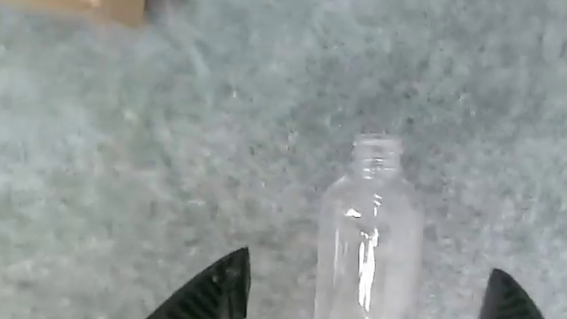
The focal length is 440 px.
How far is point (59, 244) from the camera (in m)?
0.185
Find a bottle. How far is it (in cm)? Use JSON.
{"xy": [370, 217], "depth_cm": 19.9}
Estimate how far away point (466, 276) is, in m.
0.214
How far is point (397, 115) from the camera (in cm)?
18.8
